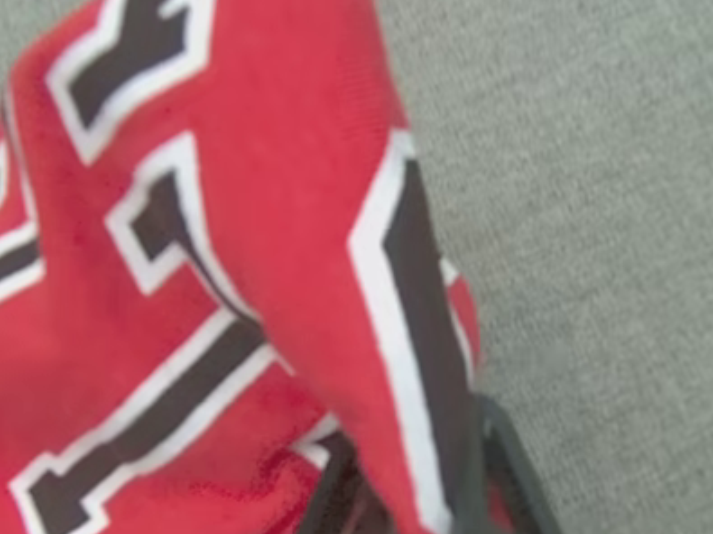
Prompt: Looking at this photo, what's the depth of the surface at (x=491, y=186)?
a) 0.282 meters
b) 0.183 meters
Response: b

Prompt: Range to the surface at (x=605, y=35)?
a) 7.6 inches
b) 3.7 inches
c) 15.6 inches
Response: a

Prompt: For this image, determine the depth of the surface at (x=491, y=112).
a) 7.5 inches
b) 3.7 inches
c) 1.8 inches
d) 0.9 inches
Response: a

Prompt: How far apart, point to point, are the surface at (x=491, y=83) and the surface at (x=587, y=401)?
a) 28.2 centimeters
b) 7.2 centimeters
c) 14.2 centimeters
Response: b

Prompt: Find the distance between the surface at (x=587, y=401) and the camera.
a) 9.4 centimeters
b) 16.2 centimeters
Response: b

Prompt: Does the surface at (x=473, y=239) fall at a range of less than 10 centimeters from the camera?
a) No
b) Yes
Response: a

